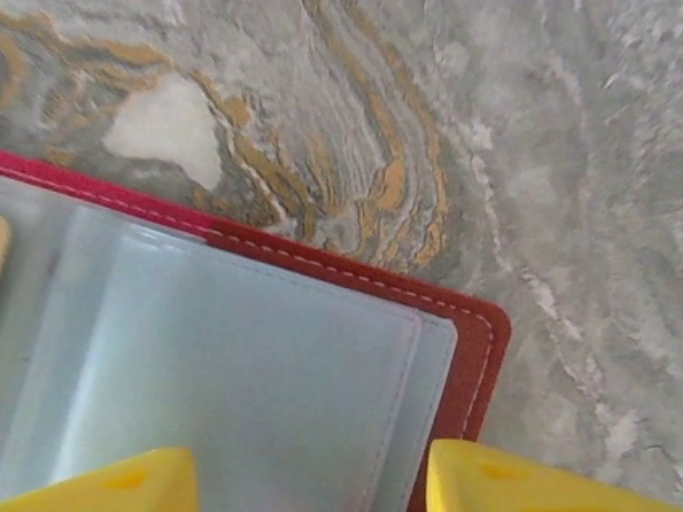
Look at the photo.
what is distance of the spot at (x=656, y=475) to the camera
In cm, please. -> 12.9 cm, roughly.
Quick one: depth of the spot at (x=395, y=433), in cm? -> 11.5 cm or so.
Give me the depth of the spot at (x=266, y=108). In cm, please. -> Around 11.4 cm.
